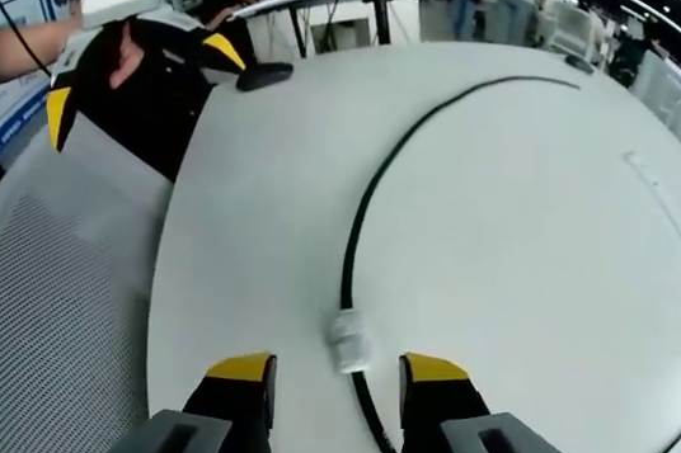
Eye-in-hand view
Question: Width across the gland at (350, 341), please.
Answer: 1.7 cm

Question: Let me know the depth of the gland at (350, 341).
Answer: 12.0 cm

